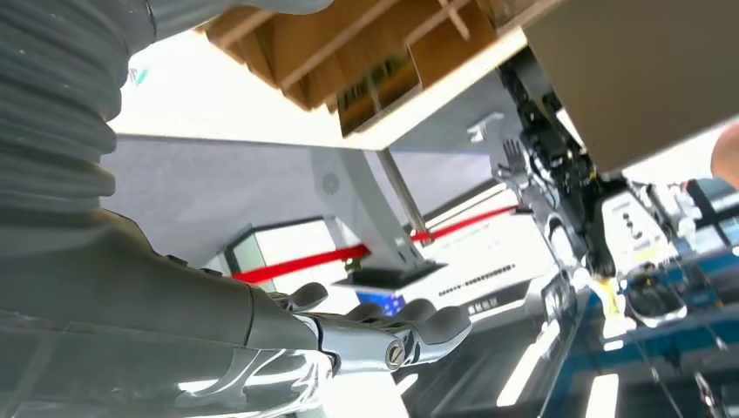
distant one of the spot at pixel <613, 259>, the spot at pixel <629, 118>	spot at pixel <613, 259>
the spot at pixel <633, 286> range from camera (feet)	6.4
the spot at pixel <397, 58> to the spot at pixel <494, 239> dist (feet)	26.0
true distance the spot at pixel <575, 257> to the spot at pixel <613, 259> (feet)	0.5
